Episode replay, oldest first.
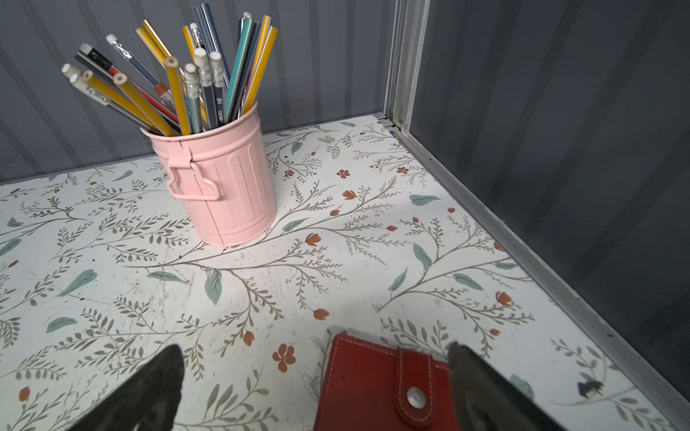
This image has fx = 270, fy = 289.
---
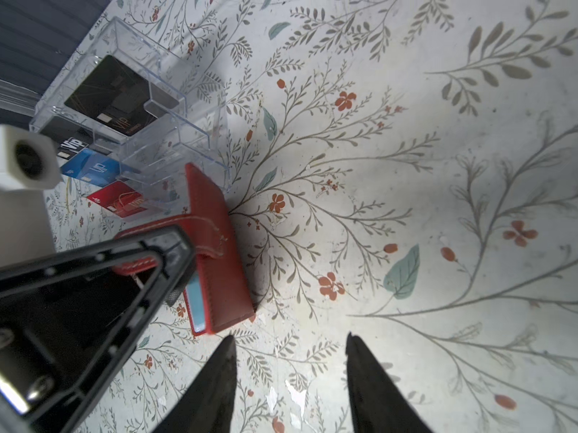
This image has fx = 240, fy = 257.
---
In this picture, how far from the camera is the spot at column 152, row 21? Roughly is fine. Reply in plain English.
About 329 mm from the camera.
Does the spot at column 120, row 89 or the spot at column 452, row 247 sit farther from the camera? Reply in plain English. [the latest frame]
The spot at column 120, row 89, it's more distant.
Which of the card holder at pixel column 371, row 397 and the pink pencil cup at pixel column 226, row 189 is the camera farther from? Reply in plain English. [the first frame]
The pink pencil cup is more distant.
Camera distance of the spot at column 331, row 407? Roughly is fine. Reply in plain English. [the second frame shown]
That's 172 mm.
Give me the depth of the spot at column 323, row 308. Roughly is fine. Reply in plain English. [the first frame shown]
219 mm from the camera.
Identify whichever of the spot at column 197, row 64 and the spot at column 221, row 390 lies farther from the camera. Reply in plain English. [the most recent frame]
It's the spot at column 197, row 64.
